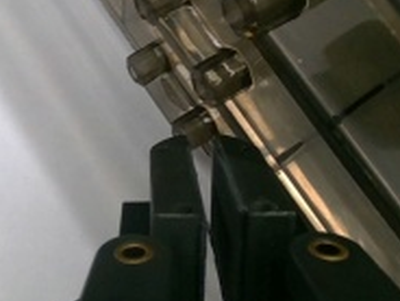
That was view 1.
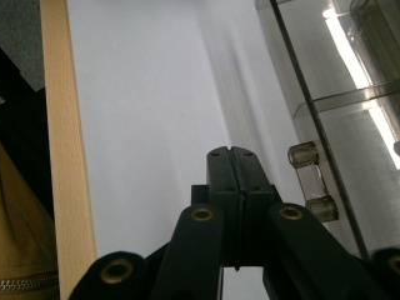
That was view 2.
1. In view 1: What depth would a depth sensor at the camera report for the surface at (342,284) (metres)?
~0.063 meters
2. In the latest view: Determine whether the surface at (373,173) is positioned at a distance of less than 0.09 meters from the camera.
no
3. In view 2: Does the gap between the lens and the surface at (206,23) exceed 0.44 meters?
no
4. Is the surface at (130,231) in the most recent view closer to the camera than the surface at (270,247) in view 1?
no
